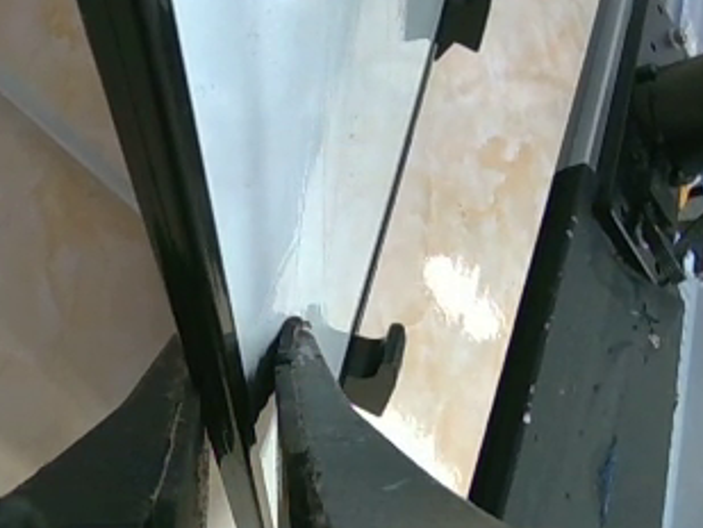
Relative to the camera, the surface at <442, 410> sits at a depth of thirty-one centimetres.
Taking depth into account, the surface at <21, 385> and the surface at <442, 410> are sixteen centimetres apart.
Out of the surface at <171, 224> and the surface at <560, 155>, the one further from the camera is the surface at <560, 155>.
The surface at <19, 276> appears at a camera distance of nineteen centimetres.
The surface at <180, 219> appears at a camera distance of eight centimetres.
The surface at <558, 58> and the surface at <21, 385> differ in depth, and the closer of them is the surface at <21, 385>.
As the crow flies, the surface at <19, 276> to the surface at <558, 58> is thirty-three centimetres.
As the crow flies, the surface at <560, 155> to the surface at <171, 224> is thirty-nine centimetres.
